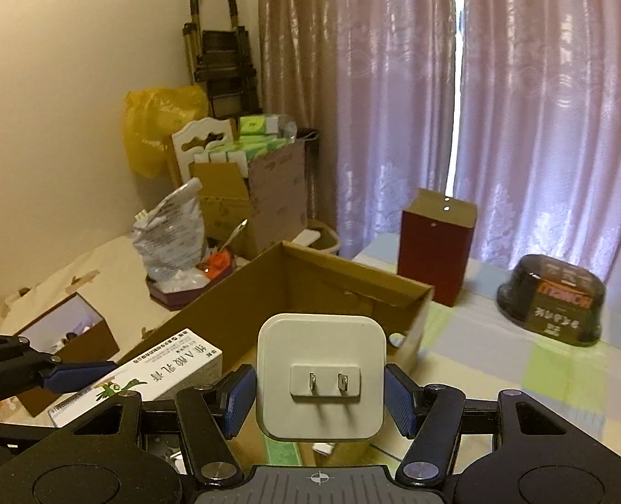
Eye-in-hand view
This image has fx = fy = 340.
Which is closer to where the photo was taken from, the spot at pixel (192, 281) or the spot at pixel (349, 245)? the spot at pixel (192, 281)
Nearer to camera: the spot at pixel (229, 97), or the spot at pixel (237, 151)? the spot at pixel (237, 151)
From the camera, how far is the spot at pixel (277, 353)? approximately 0.13 m
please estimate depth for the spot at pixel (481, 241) approximately 1.45 m
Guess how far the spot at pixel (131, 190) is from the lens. approximately 1.45 m
